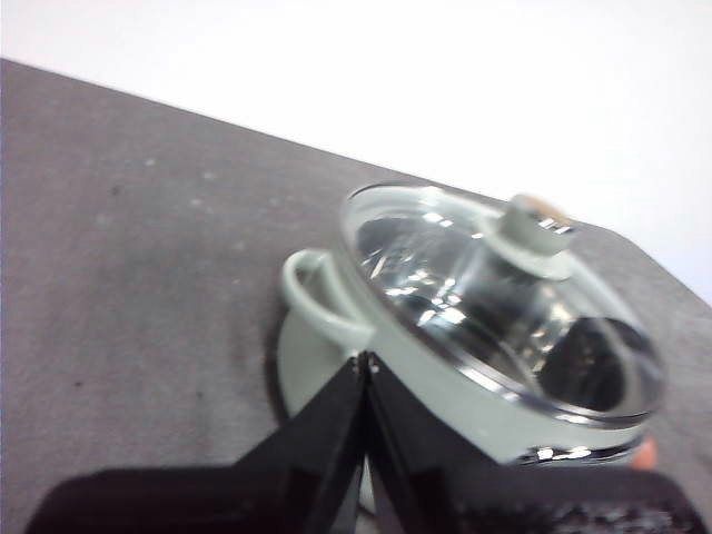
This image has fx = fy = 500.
deeper object, the spot at pixel (494, 180) vs the pot at (317, 372): the spot at pixel (494, 180)
distance from camera to the spot at pixel (322, 32): 74.6 cm
camera range to the spot at pixel (338, 73): 79.1 cm
the pot at (317, 372) / the spot at pixel (322, 32) distance: 60.6 cm
the spot at pixel (282, 114) depth: 80.3 cm
depth of the spot at pixel (581, 57): 88.5 cm
the spot at pixel (559, 176)-the spot at pixel (145, 168) closer to camera: the spot at pixel (145, 168)
true distance the spot at pixel (145, 168) to the spot at pixel (494, 180): 68.4 cm
